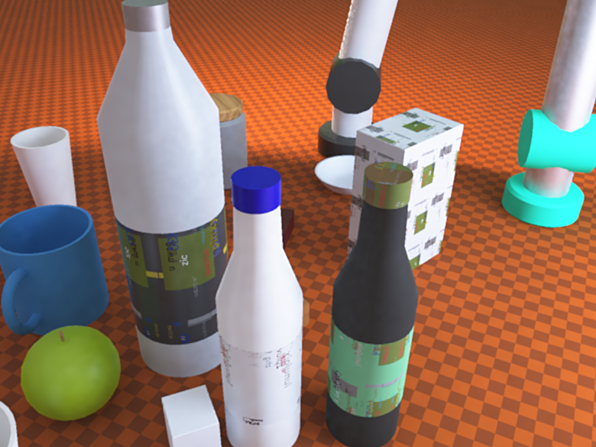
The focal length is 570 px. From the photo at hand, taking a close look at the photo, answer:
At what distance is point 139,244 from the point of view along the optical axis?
433 mm

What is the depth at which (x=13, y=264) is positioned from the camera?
505mm

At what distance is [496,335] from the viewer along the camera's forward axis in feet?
1.828

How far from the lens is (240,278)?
1.183 ft

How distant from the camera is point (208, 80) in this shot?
46.65 inches

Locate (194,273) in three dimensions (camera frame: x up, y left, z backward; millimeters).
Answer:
(-40, 83, -451)

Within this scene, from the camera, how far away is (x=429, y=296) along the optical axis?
0.606 m

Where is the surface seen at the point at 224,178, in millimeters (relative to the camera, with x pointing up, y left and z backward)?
(62, 101, -775)

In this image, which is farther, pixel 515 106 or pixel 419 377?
pixel 515 106

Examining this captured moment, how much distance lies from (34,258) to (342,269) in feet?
0.936

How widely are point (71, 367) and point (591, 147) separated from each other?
1.986 ft

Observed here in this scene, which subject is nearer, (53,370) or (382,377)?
(382,377)

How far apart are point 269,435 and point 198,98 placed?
0.831ft

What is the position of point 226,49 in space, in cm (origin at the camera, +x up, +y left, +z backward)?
(42.6, 17.5, -138.2)

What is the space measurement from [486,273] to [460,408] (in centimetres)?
20.2

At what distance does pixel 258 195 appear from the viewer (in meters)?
0.330

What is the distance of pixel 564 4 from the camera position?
73.77 inches

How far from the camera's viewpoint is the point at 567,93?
2.145 ft

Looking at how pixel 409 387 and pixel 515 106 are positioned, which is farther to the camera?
pixel 515 106

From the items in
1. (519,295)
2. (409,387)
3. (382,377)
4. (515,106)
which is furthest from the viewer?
(515,106)

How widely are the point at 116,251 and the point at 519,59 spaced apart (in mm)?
1092

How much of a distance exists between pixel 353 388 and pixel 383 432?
58 mm

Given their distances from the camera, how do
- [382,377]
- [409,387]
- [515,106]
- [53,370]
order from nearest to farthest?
[382,377], [53,370], [409,387], [515,106]
